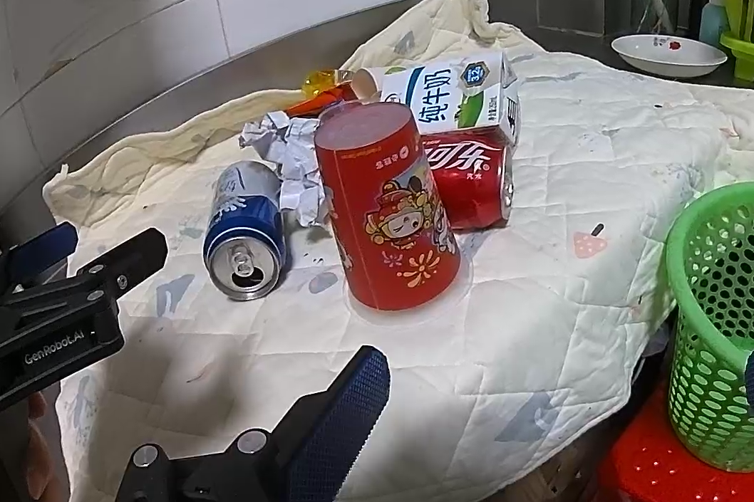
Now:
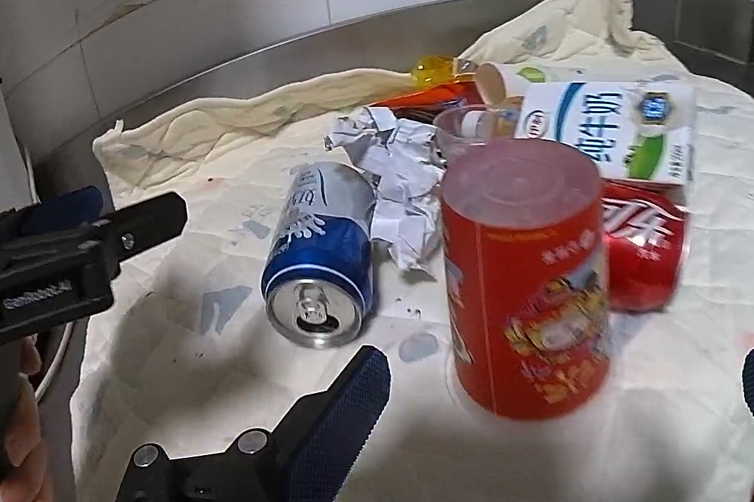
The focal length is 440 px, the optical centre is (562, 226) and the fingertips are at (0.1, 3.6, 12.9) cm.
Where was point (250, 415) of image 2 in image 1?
[204, 362]
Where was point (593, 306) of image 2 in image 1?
[422, 203]
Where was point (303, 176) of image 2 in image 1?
[225, 174]
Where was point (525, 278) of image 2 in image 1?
[369, 183]
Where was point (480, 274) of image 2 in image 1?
[342, 189]
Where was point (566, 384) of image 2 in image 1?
[420, 271]
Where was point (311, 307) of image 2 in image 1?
[241, 261]
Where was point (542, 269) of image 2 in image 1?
[377, 174]
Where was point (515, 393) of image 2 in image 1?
[387, 285]
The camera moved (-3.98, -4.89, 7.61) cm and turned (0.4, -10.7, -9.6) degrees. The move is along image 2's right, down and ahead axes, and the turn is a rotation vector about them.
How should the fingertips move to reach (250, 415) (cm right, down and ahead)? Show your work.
Match in image 1: (204, 362)
Lens distortion: too large to triangulate
Estimated depth ~ 17.7 cm
Right of the camera ~ -16.9 cm
Down from the camera ~ 10.2 cm
Offset = (right, down, depth) - fingertips = (-16.9, 10.2, 17.7) - (0.1, 3.6, 12.9) = (-17.0, 6.6, 4.8) cm
Is that point where the fingertips would close? no
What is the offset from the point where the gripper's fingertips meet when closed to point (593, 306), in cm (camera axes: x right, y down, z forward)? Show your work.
Match in image 1: (422, 203)
Lens distortion: small
With the camera's turn undone = (422, 203) rotated by (-0.4, 10.7, 9.6) degrees = (513, 192)
Shift in y = 192 - 306 = -114 px
Pixels from centre = 192 - 226 = -34 px
Depth = (focal length * move down - pixels from centre * move ahead) / shift = (440 * (-4.89) - (-34) * 7.61) / (-114) = (-2151.6 - (-258.74)) / (-114) = -1892.86 / (-114) = 16.6 cm
Right of the camera = (x - centre x) * depth / focal length = (593 - 562) * 16.6 / 440 = 1.2 cm
Down from the camera = (y - centre y) * depth / focal length = (306 - 226) * 16.6 / 440 = 3.0 cm
Offset = (right, down, depth) - fingertips = (1.2, 3.0, 16.6) - (0.1, 3.6, 12.9) = (1.1, -0.6, 3.7) cm
Is that point where the fingertips would close? no
